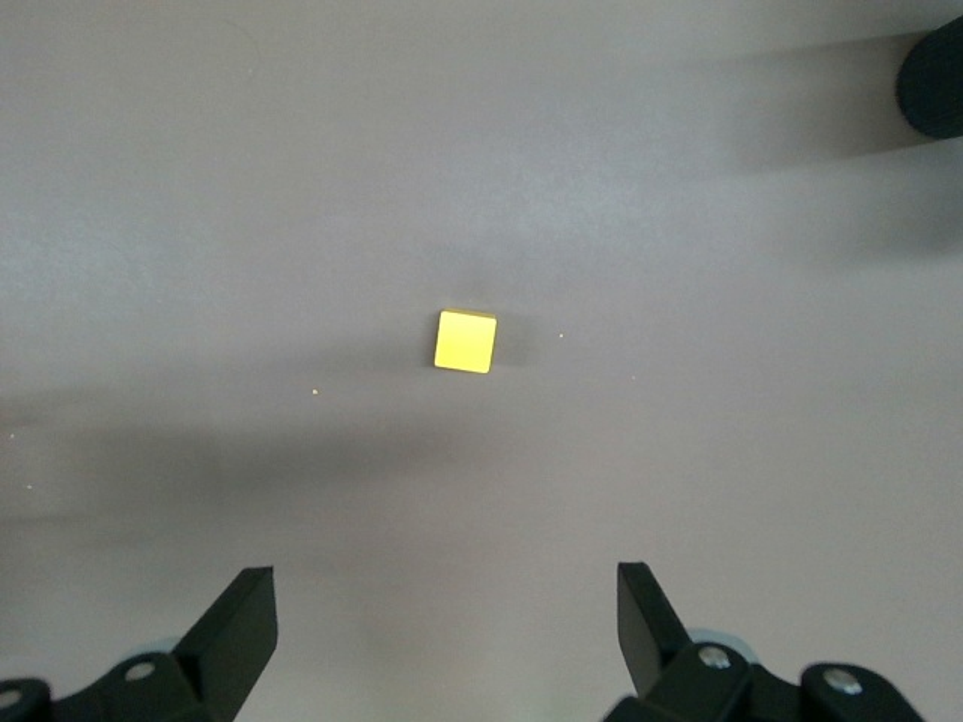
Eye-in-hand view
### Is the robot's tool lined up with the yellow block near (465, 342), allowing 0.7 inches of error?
no

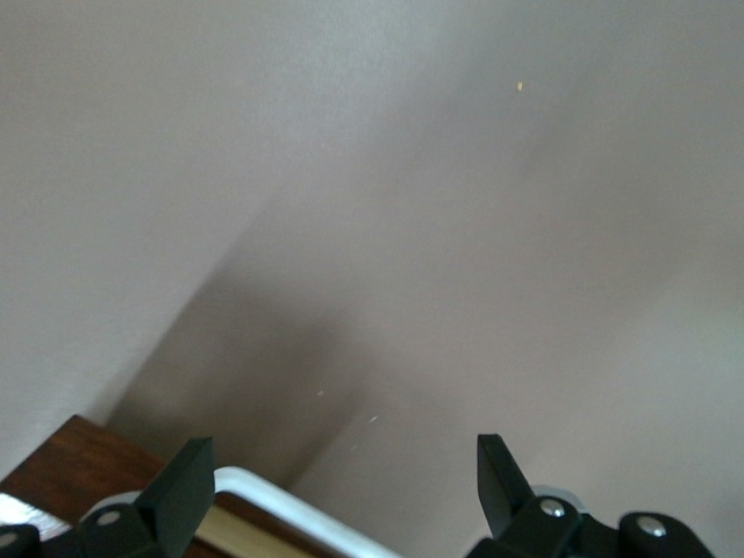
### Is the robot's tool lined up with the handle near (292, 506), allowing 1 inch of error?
no

